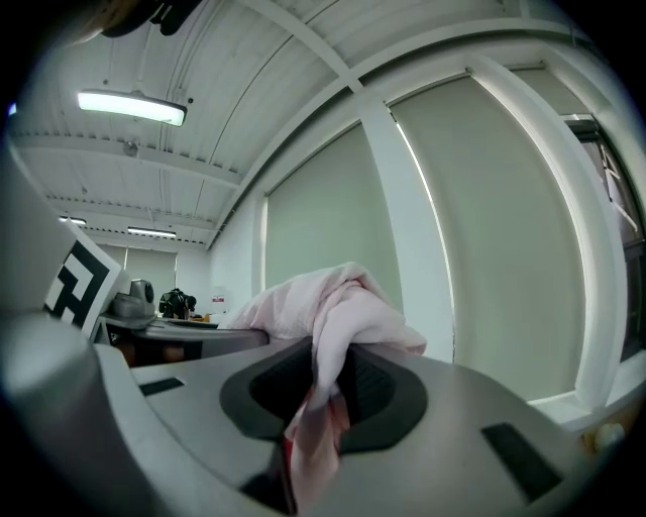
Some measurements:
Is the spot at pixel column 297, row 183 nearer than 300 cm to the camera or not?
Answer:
yes
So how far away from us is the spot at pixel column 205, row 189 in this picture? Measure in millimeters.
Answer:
It's about 2006 mm away.
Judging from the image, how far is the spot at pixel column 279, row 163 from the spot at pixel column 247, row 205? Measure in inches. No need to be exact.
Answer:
34 in or so.
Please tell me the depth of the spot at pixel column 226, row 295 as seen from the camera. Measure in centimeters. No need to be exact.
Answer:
Roughly 226 cm.
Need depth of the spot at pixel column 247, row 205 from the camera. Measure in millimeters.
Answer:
Around 2047 mm.
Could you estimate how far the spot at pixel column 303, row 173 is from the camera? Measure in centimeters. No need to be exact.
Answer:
147 cm from the camera.
